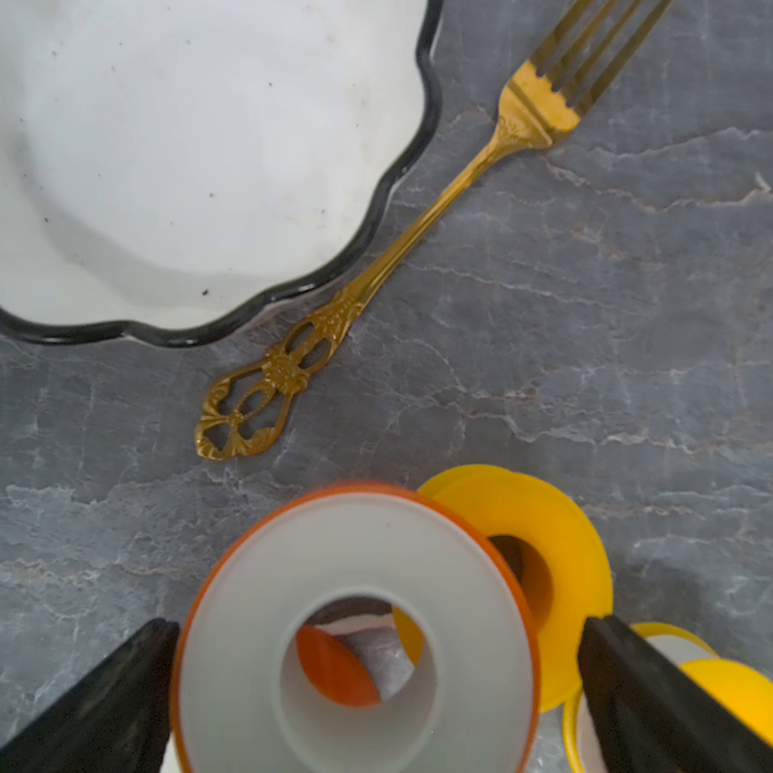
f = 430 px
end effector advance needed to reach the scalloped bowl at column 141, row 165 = 3.4 inches.
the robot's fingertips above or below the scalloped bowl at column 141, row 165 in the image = Below.
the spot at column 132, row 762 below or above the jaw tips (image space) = Below.
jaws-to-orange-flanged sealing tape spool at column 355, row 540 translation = Left 0.2 inches; up 0.9 inches; forward 0.1 inches.
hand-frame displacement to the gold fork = Right 2.2 inches; up 4.1 inches; forward 4.3 inches.
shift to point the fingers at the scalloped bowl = Left 2.9 inches; up 3.4 inches.
